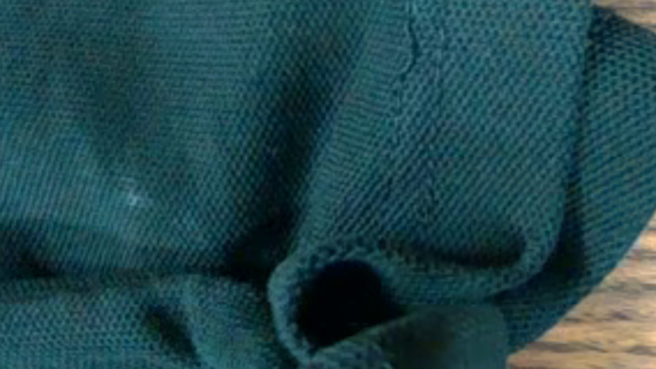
Q1. What's the camera's distance to the spot at pixel (640, 222)?
A. 8.4 cm
B. 4.9 cm
A1. A

Q2. Distance of the spot at pixel (488, 284) from the lens?
A. 4.1 cm
B. 8.7 cm
C. 6.0 cm
A2. B

Q3. Find the real distance, not the image one, between the spot at pixel (172, 229) and the spot at pixel (562, 72).
A. 5.3 cm
B. 11.3 cm
C. 2.5 cm
D. 24.1 cm
A3. A

Q4. What's the as-the-crow-flies distance from the spot at pixel (537, 257) to the spot at pixel (488, 284)?
A4. 0.6 cm

Q5. What's the camera depth reading for the spot at pixel (562, 72)?
A. 4.8 cm
B. 2.8 cm
C. 1.7 cm
D. 8.0 cm
A5. D

Q6. What's the depth of the spot at pixel (537, 257) in this frame?
A. 8.6 cm
B. 14.8 cm
A6. A

Q7. I need the actual distance from the spot at pixel (414, 93) to the spot at pixel (301, 277), not the on-screen one.
A. 7.9 cm
B. 2.6 cm
C. 4.5 cm
A7. B

